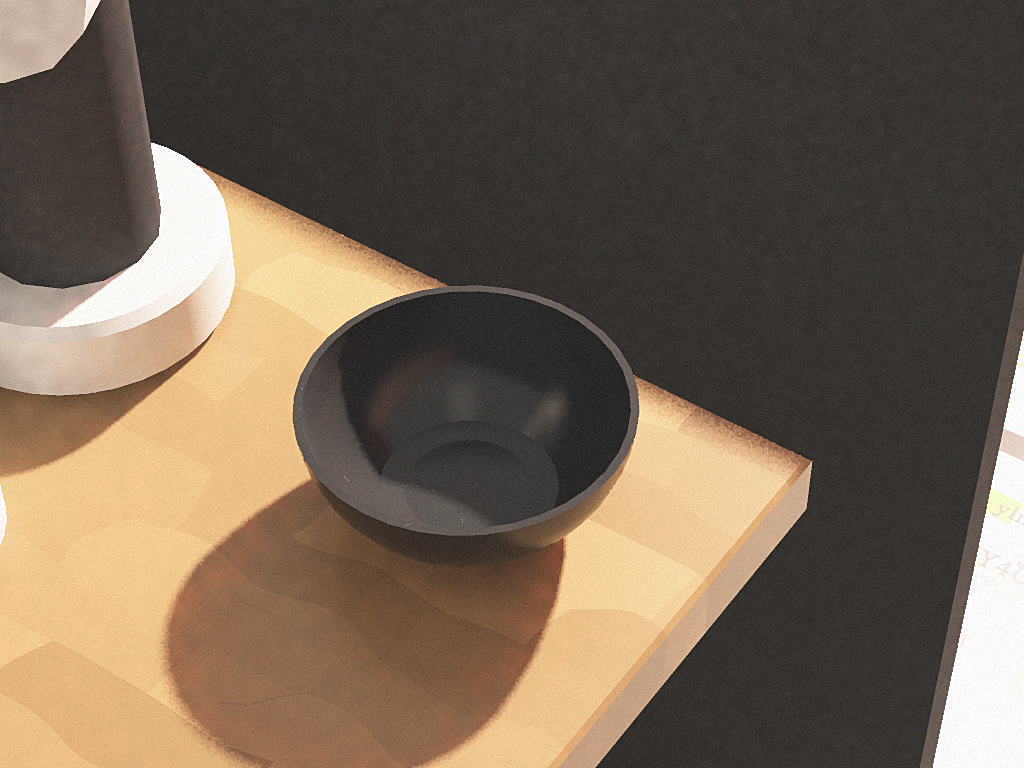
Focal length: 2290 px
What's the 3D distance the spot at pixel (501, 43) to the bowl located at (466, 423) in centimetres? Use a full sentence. In the real scene, the spot at pixel (501, 43) and the bowl located at (466, 423) are separated by 25.3 centimeters, point to point.
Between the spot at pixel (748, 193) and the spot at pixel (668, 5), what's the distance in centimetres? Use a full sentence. The distance of the spot at pixel (748, 193) from the spot at pixel (668, 5) is about 9.2 centimeters.
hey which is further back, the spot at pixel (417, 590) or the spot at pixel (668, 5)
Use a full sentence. As for the spot at pixel (417, 590) and the spot at pixel (668, 5), the farther away is the spot at pixel (668, 5).
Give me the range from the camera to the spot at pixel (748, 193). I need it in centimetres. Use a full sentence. The spot at pixel (748, 193) lies at roughly 98.7 centimeters from the camera.
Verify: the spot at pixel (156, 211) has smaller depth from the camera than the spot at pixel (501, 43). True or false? True.
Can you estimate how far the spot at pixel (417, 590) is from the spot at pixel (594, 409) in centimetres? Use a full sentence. The spot at pixel (594, 409) and the spot at pixel (417, 590) sit about 9.1 centimeters from each other.
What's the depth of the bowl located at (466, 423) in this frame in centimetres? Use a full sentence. As far as I can tell, the bowl located at (466, 423) is 83.3 centimeters from the camera.
